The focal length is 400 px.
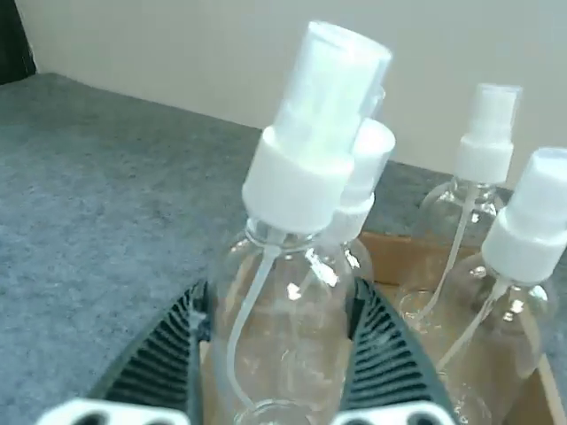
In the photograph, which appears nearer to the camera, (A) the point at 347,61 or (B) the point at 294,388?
(A) the point at 347,61

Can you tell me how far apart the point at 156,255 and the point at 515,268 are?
0.235 metres

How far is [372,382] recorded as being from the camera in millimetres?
85

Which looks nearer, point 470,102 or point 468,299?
point 468,299

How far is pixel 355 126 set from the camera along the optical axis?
8.3 cm

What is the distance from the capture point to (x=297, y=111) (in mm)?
81

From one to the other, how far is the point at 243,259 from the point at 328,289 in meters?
0.024

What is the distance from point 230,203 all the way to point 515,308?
0.248 meters

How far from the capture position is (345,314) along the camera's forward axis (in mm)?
114

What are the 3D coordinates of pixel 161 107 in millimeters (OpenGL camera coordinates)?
(-171, 137, -520)

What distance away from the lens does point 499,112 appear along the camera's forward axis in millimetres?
166

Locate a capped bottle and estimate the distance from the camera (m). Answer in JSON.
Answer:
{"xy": [283, 292], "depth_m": 0.106}

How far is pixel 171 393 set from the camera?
8.3 cm

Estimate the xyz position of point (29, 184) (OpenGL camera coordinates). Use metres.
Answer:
(-0.240, 0.026, -0.365)

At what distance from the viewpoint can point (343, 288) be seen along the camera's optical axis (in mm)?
112

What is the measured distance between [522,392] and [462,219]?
84 millimetres

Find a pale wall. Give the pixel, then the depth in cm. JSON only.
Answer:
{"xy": [177, 52], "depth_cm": 48.3}

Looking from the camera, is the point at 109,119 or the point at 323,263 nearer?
the point at 323,263

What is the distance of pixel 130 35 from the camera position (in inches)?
19.87
